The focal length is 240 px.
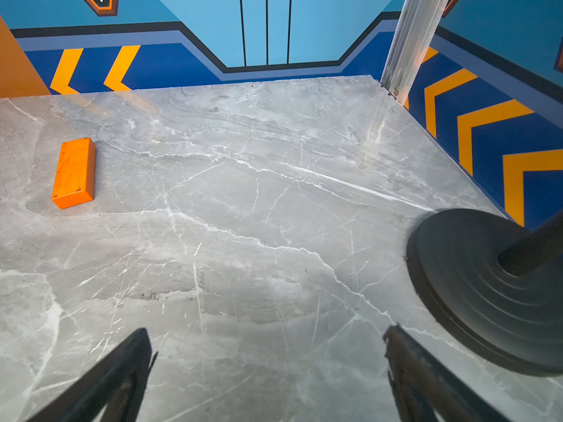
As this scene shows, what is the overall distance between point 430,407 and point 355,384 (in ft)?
0.251

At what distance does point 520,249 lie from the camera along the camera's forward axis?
162 millimetres

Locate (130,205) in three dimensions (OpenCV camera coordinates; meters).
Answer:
(-0.148, -0.005, 0.223)

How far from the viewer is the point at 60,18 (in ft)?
1.000

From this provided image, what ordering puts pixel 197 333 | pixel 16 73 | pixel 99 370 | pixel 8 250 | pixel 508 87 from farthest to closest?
pixel 16 73
pixel 508 87
pixel 8 250
pixel 197 333
pixel 99 370

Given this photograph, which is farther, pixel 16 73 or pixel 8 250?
pixel 16 73

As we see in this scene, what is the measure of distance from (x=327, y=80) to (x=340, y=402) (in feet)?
1.324

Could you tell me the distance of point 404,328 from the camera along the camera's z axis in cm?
16.9

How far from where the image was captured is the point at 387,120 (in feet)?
1.078

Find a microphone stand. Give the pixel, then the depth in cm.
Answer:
(487,292), 16.8 cm

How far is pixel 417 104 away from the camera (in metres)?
0.415

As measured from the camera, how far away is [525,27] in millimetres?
261

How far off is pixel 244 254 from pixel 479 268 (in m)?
0.173

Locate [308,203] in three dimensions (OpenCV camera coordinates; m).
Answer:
(0.025, -0.007, 0.234)

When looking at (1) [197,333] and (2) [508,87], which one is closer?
(1) [197,333]

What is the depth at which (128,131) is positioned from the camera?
29.5cm

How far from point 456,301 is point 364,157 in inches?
6.41

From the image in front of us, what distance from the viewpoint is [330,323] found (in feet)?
0.553
